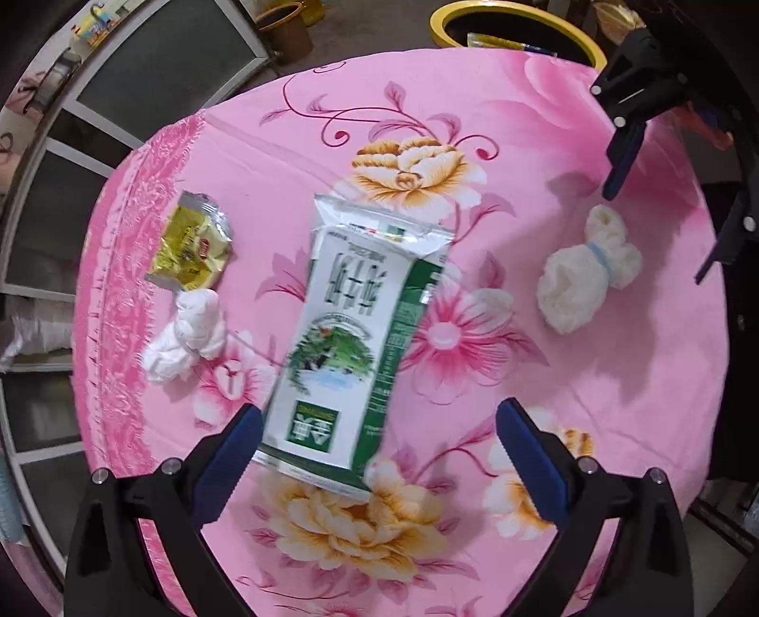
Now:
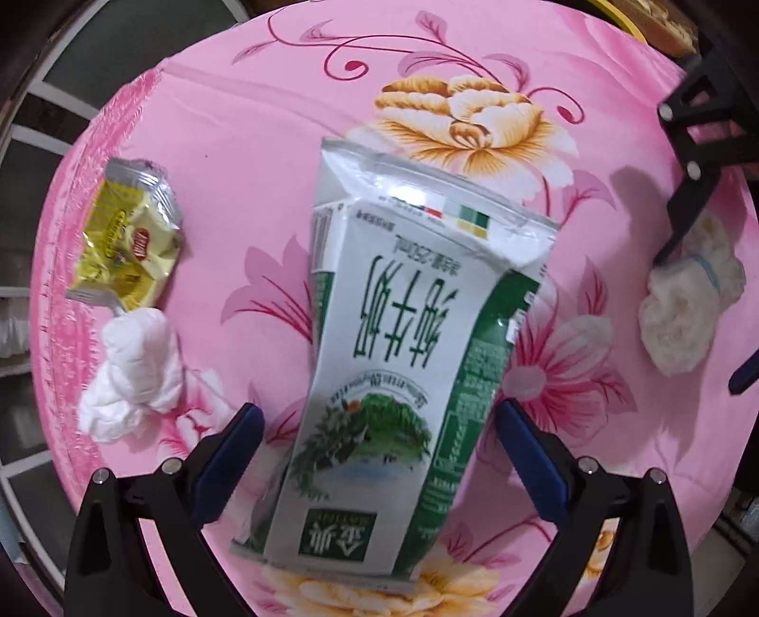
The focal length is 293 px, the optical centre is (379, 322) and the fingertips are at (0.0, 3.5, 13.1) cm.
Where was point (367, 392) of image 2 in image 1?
[333, 325]
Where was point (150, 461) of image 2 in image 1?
[185, 410]
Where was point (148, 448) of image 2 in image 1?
[186, 396]
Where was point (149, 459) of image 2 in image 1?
[185, 407]
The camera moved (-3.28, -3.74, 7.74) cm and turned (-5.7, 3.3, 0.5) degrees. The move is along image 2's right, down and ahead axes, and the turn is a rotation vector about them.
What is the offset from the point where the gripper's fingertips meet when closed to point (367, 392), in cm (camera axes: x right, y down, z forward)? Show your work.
In image 1: (333, 325)
Lens distortion: small
With the camera's turn undone = (333, 325) rotated by (5.7, -3.3, -0.5) degrees = (315, 296)
Disparity in y = 296 − 392 = -96 px
Pixels from centre = 296 − 322 = -26 px
Depth = (focal length × move down − pixels from centre × move ahead) / disparity = (293 × (-3.74) − (-26) × 7.74) / (-96) = (-1095.82 − (-201.24)) / (-96) = -894.58 / (-96) = 9.3 cm
Right of the camera = (x − centre x) × depth / focal length = (367 − 379) × 9.3 / 293 = -0.4 cm
Down from the camera = (y − centre y) × depth / focal length = (392 − 322) × 9.3 / 293 = 2.2 cm
Offset = (right, down, depth) − fingertips = (-0.4, 2.2, 9.3) − (0.0, 3.5, 13.1) = (-0.4, -1.3, -3.8) cm
Between the fingers? no
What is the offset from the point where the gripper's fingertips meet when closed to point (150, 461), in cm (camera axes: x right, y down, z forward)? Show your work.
In image 1: (185, 410)
Lens distortion: too large to triangulate
Depth by eye ≈ 13.6 cm
Right of the camera ≈ -15.6 cm
Down from the camera ≈ 9.4 cm
Offset = (right, down, depth) − fingertips = (-15.6, 9.4, 13.6) − (0.0, 3.5, 13.1) = (-15.6, 5.9, 0.5) cm
Between the fingers? no
